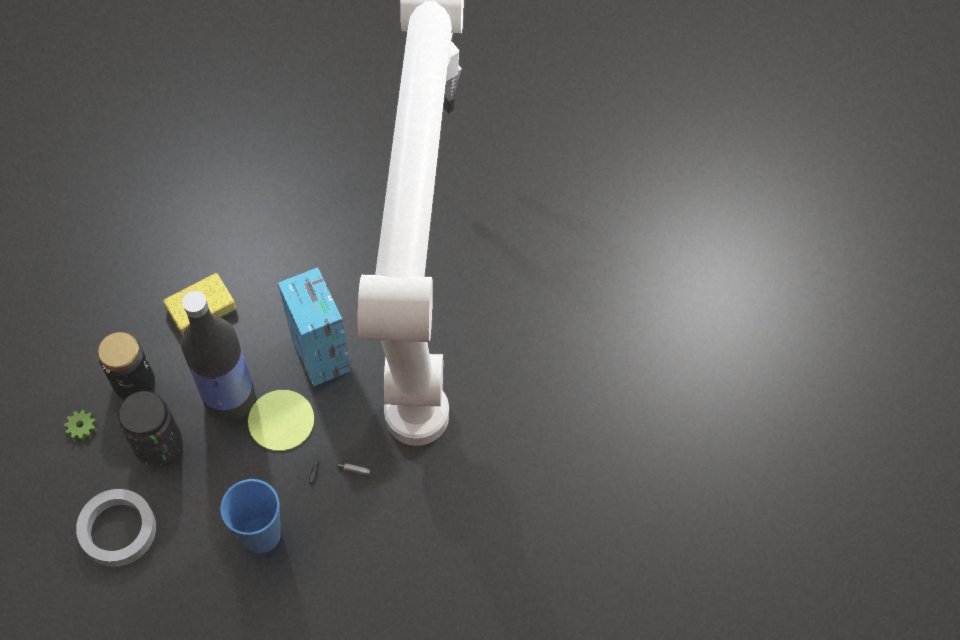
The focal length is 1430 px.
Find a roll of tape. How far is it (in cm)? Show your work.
Position in the image: (100, 506)
Opposite edges: (88, 555), (143, 500)
Apparent span = sqrt((143 - 88)^2 + (555 - 500)^2) = 78 px
Actual span ≈ 10.4 cm
Distance = focal length * actual span / apparent span = 1430 * 10.4 / 78 = 190.7 cm
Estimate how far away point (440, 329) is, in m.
2.15
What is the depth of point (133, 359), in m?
2.00
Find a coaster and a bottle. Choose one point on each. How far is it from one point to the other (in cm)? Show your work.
Coaster: at (281, 420), depth ≈ 207.9 cm
Bottle: at (216, 361), depth ≈ 191.4 cm
Offset in the image plane ≈ 11.1 cm
Depth offset = 207.9 - 191.4 = 16.5 cm
Distance = sqrt(offset in the image plane^2 + depth offset^2) = sqrt(11.1^2 + 16.5^2) = 19.9 cm
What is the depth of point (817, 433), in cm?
207.8
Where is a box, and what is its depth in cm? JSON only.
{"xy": [315, 326], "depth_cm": 196.2}
